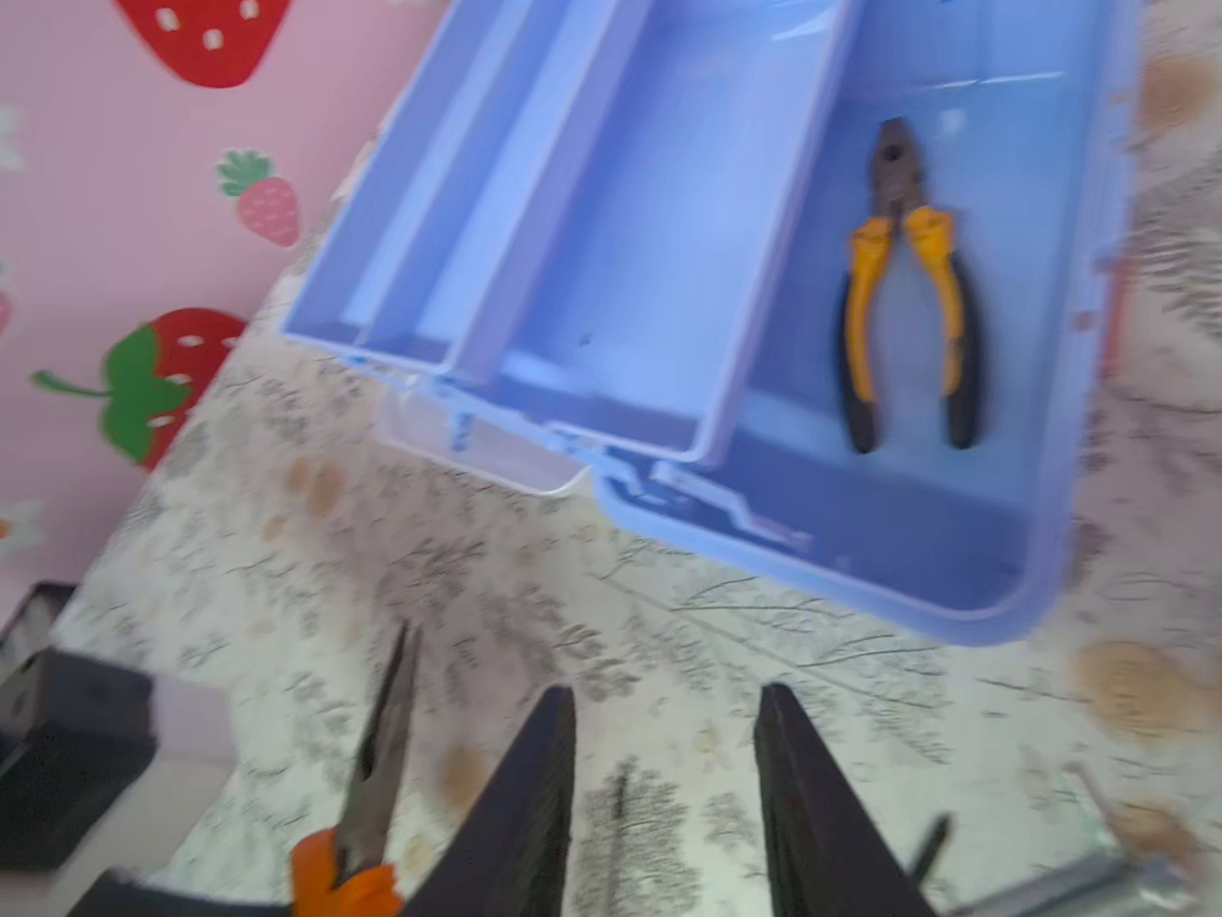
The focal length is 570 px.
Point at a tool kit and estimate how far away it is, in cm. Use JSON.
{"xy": [656, 255], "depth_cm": 24.4}
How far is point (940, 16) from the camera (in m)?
0.27
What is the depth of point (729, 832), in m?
0.22
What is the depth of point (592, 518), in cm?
30.2
